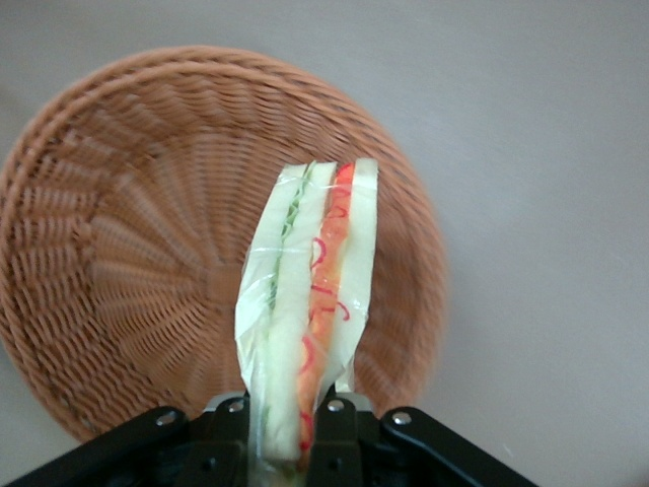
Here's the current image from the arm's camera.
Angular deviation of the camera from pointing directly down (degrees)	12
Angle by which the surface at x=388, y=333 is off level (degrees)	56
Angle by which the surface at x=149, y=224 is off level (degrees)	3
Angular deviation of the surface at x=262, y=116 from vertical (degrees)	34
